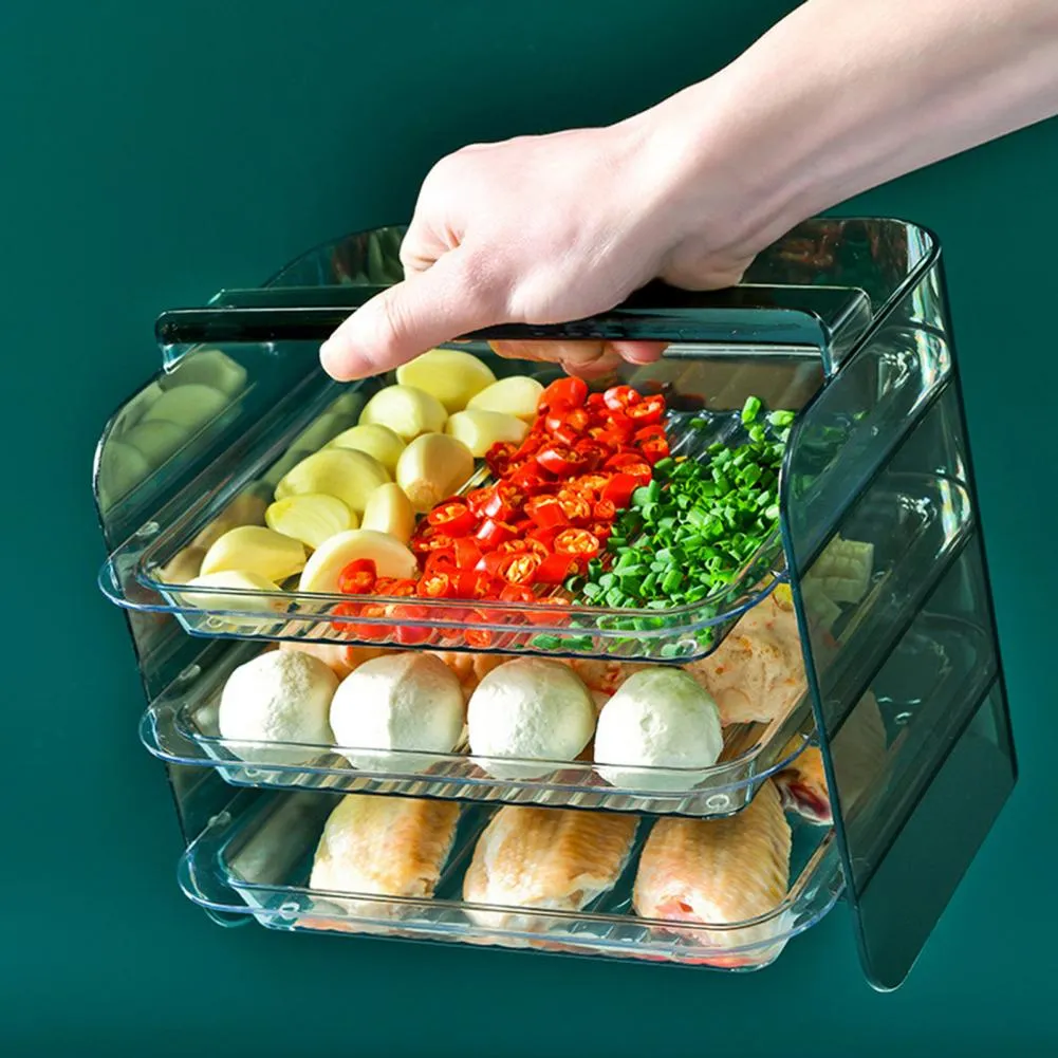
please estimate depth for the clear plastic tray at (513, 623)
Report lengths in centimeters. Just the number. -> 84.2
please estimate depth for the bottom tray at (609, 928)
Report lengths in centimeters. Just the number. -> 90.1
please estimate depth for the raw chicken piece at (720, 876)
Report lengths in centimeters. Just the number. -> 89.3
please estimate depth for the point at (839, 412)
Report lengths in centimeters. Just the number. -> 82.8
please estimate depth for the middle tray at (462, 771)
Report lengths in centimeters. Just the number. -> 89.2
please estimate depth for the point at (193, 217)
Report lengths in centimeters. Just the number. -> 112.0
